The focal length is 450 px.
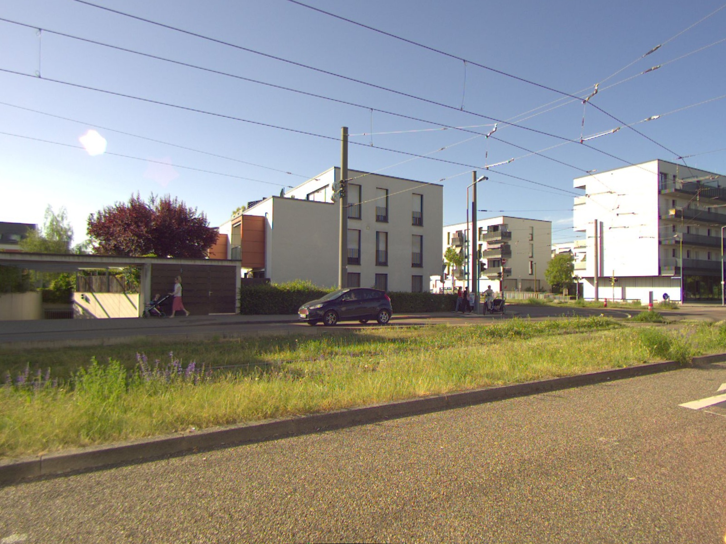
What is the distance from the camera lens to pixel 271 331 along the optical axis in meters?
13.1

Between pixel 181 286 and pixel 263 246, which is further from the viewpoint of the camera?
pixel 263 246

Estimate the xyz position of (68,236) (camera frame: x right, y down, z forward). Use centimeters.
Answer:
(-3341, -390, 4988)

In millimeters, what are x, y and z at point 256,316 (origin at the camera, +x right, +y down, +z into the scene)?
(-4649, 1869, 19293)

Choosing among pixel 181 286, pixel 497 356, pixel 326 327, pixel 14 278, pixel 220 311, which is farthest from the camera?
pixel 14 278

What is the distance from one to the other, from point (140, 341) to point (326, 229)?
731 inches

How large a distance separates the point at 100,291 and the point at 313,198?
14.1 m

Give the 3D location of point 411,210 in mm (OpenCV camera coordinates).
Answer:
(3523, -4379, 32921)

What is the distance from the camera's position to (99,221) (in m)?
28.8

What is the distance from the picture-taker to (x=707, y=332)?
1220 cm

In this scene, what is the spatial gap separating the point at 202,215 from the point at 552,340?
23025 millimetres

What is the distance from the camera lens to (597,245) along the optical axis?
59.8 meters

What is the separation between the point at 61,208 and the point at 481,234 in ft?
203

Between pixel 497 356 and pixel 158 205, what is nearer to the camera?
pixel 497 356

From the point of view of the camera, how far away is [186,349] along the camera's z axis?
30.1ft

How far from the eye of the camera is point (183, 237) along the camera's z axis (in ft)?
87.3

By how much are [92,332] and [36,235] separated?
156 ft

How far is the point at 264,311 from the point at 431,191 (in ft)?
57.6

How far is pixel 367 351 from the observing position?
31.9 feet

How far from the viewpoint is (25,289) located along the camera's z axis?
29065mm

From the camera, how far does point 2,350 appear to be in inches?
353

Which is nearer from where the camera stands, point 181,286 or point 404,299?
point 181,286

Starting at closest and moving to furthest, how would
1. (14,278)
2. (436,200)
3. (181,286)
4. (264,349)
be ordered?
(264,349) → (181,286) → (14,278) → (436,200)
